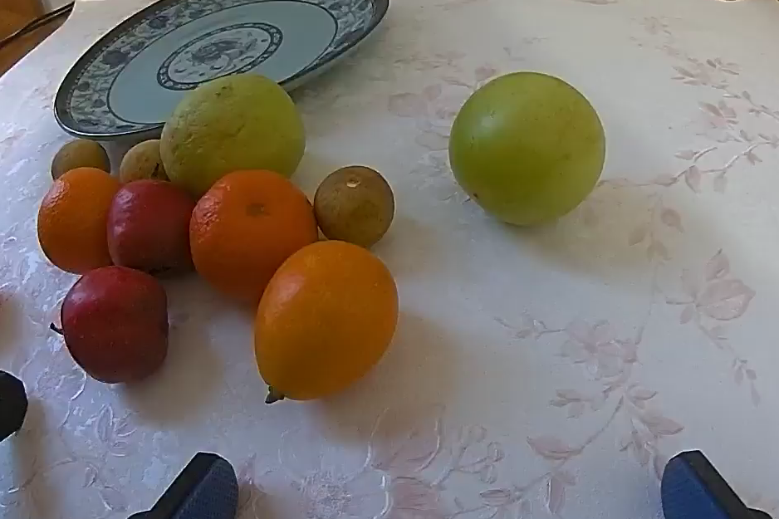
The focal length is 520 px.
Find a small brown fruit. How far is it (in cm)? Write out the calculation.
Position in the image: (355, 201)
Endpoints: (314, 195), (394, 213)
Apparent size = √((394 - 314)² + (213 - 195)²) = 82 px
True size ≈ 2.3 cm
Distance = focal length × true size / apparent size = 520 × 2.3 / 82 = 14.6 cm
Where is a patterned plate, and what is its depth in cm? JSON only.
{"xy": [286, 21], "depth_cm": 23.3}
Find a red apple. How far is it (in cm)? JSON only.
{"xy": [115, 310], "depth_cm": 10.9}
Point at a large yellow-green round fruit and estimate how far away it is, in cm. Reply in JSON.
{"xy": [526, 137], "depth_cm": 12.9}
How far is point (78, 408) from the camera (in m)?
0.121
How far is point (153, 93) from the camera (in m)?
0.201
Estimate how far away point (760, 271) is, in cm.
14.6
